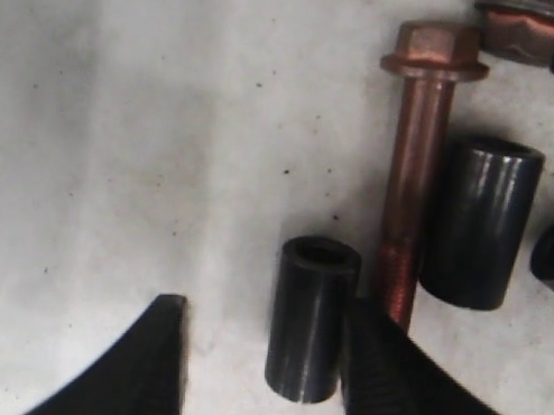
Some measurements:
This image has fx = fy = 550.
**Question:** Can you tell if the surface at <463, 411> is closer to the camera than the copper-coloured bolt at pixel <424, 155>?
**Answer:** yes

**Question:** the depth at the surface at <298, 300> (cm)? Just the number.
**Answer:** 12.3

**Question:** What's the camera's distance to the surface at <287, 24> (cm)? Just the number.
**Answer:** 11.7

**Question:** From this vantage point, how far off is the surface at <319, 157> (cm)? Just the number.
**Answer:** 12.7

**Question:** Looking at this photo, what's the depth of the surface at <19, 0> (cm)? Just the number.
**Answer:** 12.0

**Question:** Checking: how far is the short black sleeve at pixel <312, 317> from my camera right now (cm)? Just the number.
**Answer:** 12.4

